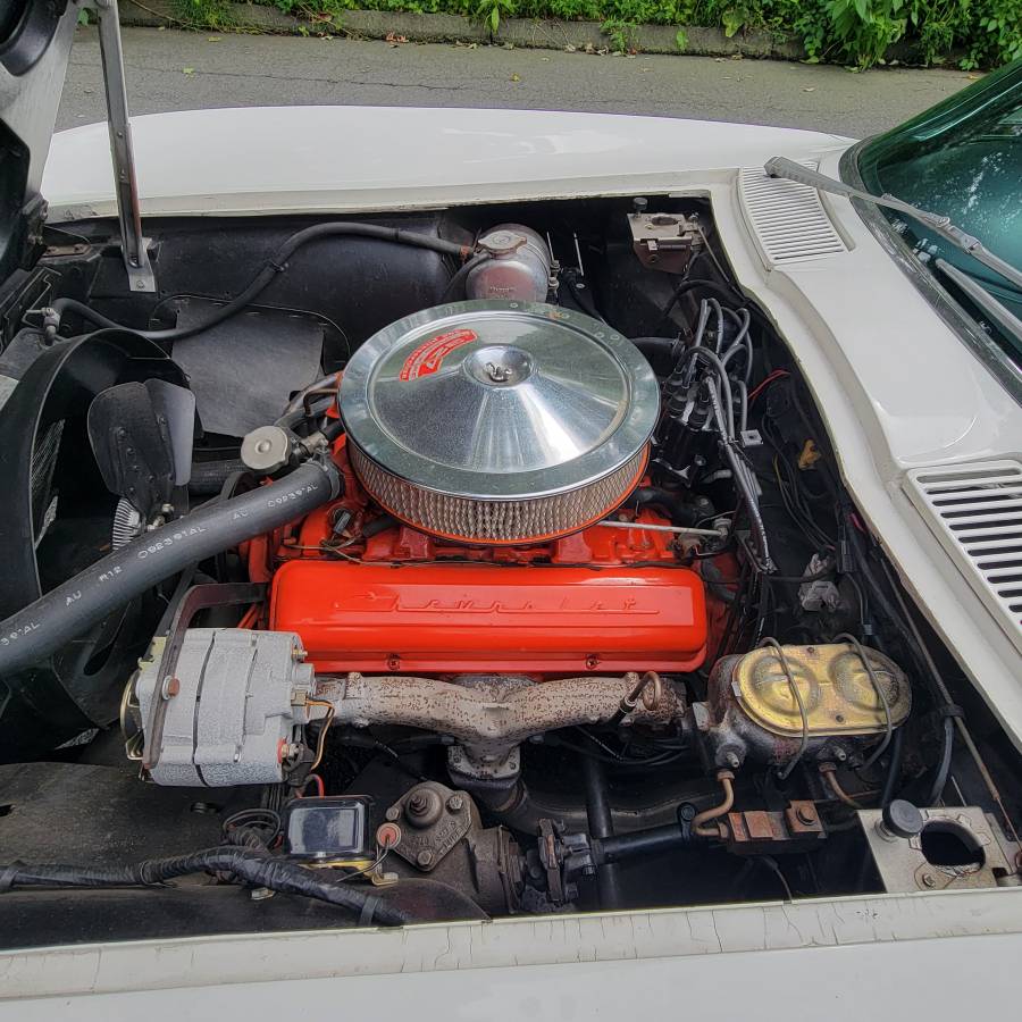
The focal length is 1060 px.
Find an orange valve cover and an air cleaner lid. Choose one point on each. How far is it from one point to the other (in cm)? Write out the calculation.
Orange valve cover: at (492, 616), depth ≈ 112.9 cm
Air cleaner lid: at (500, 399), depth ≈ 111.7 cm
Gap across the image ≈ 23.0 cm
Depth gap = 112.9 - 111.7 = 1.2 cm
Straight-line distance = sqrt(gap across the image^2 + depth gap^2) = sqrt(23.0^2 + 1.2^2) = 23.0 cm
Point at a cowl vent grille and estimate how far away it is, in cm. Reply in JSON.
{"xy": [787, 219], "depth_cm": 138.2}
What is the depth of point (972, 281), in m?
1.24
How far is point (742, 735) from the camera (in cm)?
103.4
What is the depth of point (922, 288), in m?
1.23
